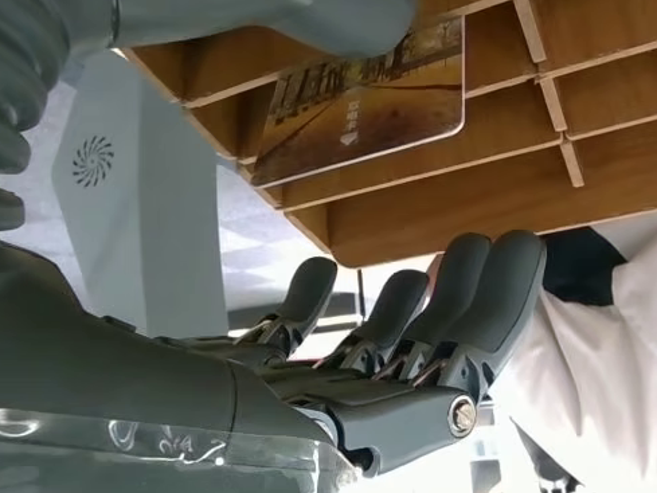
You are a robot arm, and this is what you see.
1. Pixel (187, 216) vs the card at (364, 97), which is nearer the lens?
the card at (364, 97)
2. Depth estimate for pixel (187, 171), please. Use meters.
approx. 0.940 m
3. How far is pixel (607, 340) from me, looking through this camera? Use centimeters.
approx. 57.6 cm
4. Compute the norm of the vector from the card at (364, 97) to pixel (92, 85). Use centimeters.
approx. 84.8 cm
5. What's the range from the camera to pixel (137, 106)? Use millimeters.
approx. 859 mm
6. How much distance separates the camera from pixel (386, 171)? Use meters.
approx. 0.187 m
